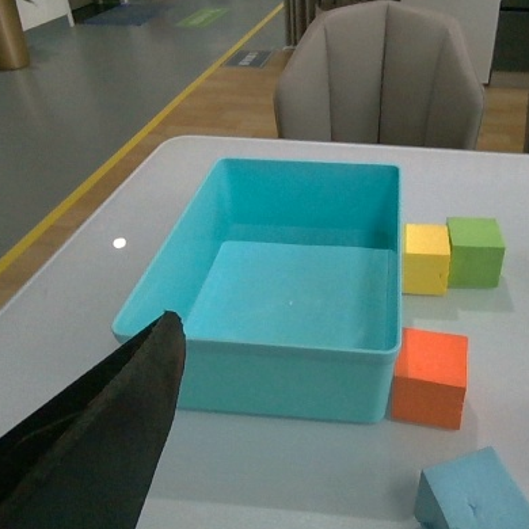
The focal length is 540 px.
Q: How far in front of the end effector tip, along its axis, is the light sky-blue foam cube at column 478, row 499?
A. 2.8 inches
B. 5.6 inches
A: B. 5.6 inches
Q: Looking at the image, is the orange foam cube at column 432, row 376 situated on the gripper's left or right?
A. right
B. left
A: A. right
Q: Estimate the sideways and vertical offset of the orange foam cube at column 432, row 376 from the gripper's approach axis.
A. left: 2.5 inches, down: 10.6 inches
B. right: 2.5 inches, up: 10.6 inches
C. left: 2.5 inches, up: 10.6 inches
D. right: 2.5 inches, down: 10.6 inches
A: D. right: 2.5 inches, down: 10.6 inches
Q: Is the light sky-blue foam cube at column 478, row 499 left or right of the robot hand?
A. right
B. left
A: A. right
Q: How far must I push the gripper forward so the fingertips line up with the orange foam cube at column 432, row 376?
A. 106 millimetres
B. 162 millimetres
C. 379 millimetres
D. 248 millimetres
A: D. 248 millimetres
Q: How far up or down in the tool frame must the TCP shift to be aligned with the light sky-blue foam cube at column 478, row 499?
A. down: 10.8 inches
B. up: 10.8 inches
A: A. down: 10.8 inches
